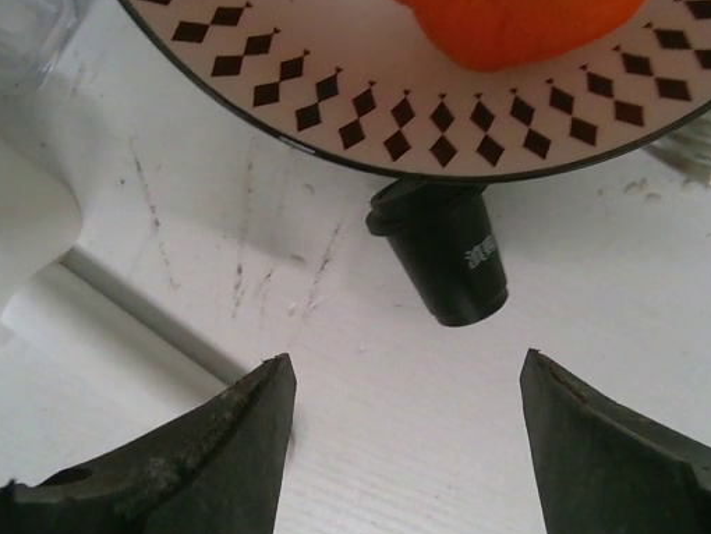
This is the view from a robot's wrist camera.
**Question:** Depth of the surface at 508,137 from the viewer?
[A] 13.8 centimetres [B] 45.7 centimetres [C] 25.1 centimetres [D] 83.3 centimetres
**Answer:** A

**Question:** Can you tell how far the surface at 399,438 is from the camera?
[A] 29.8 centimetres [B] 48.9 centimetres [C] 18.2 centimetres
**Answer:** C

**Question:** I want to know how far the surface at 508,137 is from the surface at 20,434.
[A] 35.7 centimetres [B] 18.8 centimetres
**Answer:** B

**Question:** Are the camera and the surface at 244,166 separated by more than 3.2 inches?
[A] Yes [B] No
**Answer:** A

